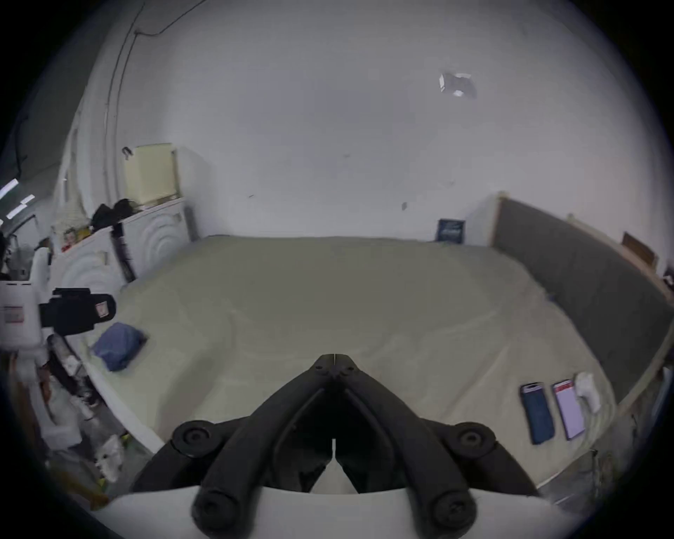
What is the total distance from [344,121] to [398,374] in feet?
3.881

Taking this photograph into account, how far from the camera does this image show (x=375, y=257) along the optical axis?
34.78 inches

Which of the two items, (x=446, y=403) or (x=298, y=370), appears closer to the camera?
(x=446, y=403)

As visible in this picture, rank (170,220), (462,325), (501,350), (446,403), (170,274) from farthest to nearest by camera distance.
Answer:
1. (170,220)
2. (170,274)
3. (462,325)
4. (501,350)
5. (446,403)

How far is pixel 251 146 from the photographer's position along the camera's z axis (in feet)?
3.460

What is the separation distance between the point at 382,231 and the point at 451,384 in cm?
97.1

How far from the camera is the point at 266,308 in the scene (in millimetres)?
559

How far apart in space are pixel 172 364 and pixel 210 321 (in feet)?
0.584

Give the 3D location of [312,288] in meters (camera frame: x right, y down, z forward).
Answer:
(-0.082, 0.061, 0.660)

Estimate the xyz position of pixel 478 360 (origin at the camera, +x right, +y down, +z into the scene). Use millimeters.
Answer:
(325, 208, 353)

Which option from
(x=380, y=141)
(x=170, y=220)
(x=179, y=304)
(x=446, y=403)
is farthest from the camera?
(x=170, y=220)

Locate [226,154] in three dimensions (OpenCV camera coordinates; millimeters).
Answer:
(-771, -806, 1098)

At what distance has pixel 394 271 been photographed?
750 millimetres

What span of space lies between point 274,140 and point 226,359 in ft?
3.919

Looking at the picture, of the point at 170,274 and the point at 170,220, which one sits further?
the point at 170,220

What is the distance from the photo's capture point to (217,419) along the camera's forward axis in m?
0.262

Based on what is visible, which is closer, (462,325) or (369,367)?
(369,367)

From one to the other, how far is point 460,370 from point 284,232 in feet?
4.010

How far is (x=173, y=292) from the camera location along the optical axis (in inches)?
24.96

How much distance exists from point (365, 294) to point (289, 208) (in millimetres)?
852

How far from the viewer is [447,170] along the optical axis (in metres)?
0.933

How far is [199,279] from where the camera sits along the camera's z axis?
726 mm

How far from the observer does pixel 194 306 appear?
0.561 meters
